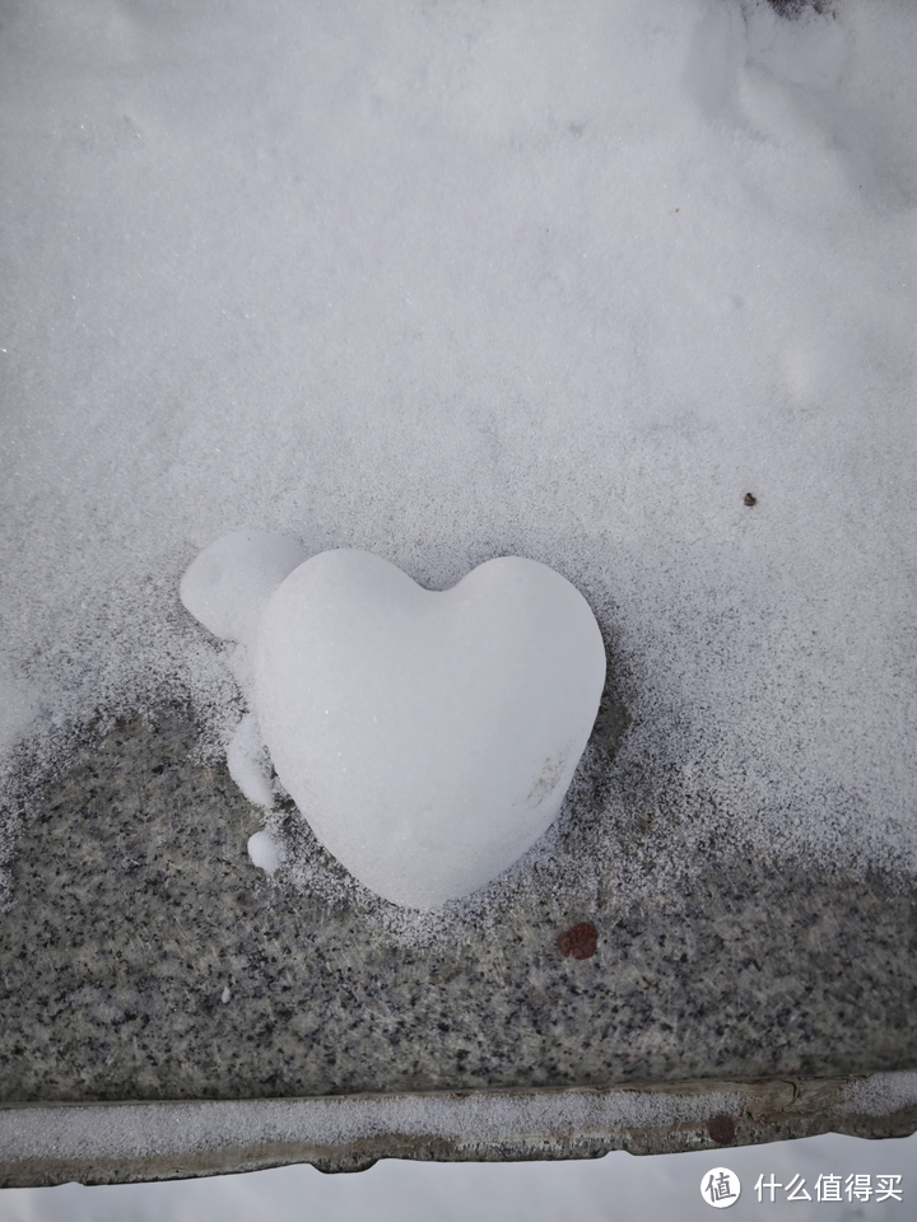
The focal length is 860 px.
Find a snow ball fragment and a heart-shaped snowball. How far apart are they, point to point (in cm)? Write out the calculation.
Snow ball fragment: pixel (238, 581), depth: about 23.6 cm
Heart-shaped snowball: pixel (427, 714), depth: about 19.3 cm
Gap across the image: about 6.2 cm
Depth gap = 23.6 - 19.3 = 4.3 cm
Distance = sqrt(gap across the image^2 + depth gap^2) = sqrt(6.2^2 + 4.3^2) = 7.5 cm
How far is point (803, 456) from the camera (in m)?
0.253
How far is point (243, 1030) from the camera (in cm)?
22.4
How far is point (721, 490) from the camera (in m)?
0.251
